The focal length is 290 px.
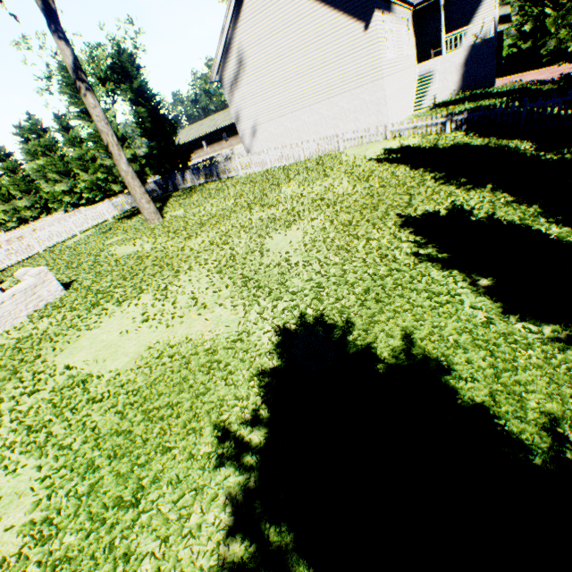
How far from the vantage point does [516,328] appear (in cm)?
402

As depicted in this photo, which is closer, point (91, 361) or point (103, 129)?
point (91, 361)

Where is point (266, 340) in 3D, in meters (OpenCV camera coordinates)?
(-0.33, 0.93, 4.93)

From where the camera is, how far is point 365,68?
1498 cm

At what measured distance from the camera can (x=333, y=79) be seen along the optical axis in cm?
1595

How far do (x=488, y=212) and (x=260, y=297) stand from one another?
5804 mm

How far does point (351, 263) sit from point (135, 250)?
8756mm

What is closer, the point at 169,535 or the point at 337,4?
the point at 169,535

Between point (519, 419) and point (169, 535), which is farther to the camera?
point (519, 419)

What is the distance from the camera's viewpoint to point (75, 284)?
980 cm

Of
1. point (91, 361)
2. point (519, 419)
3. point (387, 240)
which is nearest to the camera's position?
point (519, 419)

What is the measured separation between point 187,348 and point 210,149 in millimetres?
53063

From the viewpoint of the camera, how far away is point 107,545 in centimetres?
292

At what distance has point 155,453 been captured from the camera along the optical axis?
3533 mm

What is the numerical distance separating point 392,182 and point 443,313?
6.45 meters

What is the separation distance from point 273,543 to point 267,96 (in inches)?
833

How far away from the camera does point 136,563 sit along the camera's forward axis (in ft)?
8.83

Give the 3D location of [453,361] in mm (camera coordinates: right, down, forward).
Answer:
(2238, 1009, 3820)

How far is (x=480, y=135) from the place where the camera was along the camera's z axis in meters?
12.1

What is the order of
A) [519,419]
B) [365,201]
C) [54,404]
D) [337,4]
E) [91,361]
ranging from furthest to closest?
[337,4] > [365,201] > [91,361] > [54,404] > [519,419]

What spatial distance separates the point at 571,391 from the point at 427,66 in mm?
26219

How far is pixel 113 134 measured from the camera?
13.2 meters

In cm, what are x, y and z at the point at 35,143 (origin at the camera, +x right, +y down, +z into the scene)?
(-2961, -1684, 3378)
